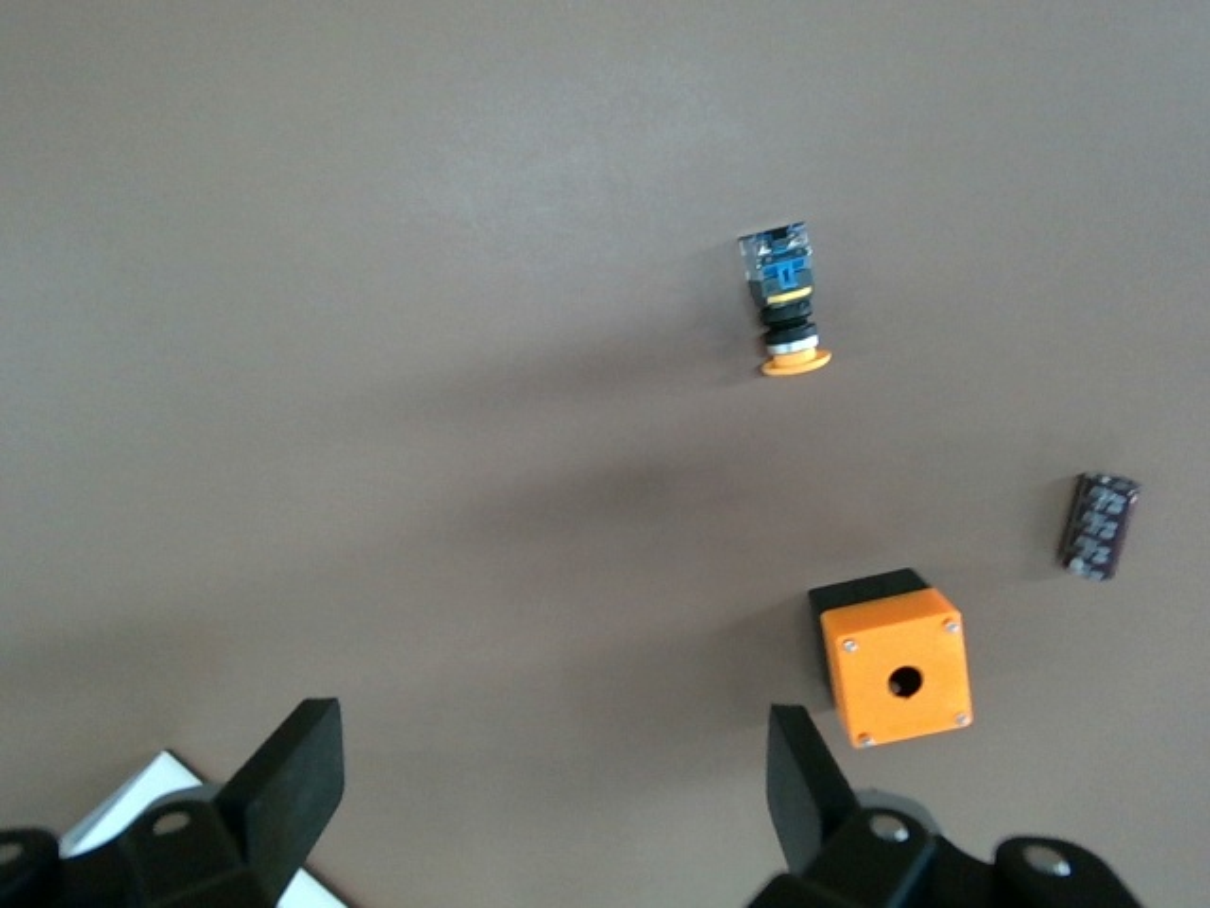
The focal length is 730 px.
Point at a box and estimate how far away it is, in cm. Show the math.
Pixel: (895, 664)
Opposite edges: (884, 595), (914, 738)
Size in the image = sqrt((914 - 884)**2 + (738 - 595)**2) = 146 px
Actual size ~ 8.6 cm
Depth = focal length * actual size / size in the image = 730 * 8.6 / 146 = 43.0 cm
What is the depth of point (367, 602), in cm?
48.0
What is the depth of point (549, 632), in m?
0.487
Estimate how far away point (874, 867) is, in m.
0.097
